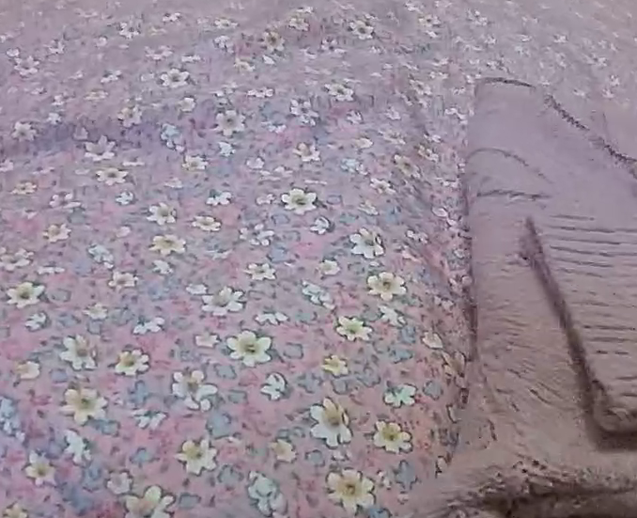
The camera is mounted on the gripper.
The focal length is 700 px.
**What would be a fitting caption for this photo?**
Floral fabric beside plain, plush-looking pinkish material

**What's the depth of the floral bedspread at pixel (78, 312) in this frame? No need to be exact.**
19 cm

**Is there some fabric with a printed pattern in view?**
Yes, there is patterned fabric in view.

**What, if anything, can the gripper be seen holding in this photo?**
No gripper is clearly visible, and nothing is seen being held.

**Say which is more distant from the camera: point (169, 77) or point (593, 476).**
point (169, 77)

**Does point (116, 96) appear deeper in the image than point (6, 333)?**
yes

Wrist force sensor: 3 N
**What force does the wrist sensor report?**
3 N

